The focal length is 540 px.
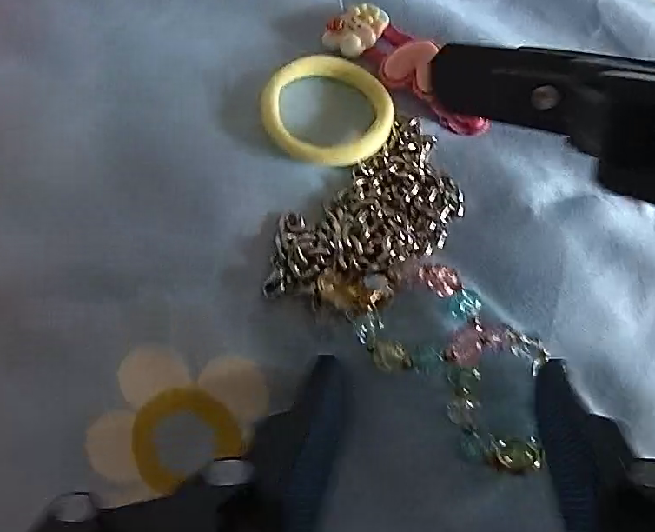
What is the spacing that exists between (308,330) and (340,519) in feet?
0.15

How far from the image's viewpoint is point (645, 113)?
0.06 metres

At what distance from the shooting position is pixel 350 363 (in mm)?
127

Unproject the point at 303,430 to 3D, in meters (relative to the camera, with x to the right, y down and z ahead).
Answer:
(-0.005, 0.030, 0.095)

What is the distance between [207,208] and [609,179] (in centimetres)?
9.8

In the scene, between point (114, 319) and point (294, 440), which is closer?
point (294, 440)

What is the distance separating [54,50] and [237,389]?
4.62 inches

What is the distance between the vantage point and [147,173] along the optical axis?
0.448ft

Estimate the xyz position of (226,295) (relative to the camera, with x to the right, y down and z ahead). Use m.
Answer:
(-0.025, 0.007, 0.129)

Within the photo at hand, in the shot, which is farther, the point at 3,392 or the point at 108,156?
the point at 108,156

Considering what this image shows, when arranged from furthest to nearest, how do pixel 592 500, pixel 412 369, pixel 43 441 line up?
pixel 412 369 > pixel 43 441 > pixel 592 500

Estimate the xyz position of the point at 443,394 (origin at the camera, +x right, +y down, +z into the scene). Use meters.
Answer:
(0.027, 0.031, 0.125)

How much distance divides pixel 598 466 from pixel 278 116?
116mm

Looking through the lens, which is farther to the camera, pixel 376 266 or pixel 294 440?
pixel 376 266

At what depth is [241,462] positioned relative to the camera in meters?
0.09

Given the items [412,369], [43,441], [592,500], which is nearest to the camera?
[592,500]

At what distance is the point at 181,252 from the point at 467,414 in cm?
8.0

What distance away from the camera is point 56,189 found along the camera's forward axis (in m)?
0.13

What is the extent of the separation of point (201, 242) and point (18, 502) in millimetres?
79

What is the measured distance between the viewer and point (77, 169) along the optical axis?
13.3 cm

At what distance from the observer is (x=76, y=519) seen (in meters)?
0.07

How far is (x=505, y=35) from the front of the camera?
0.563ft

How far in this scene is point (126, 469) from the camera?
0.11 meters
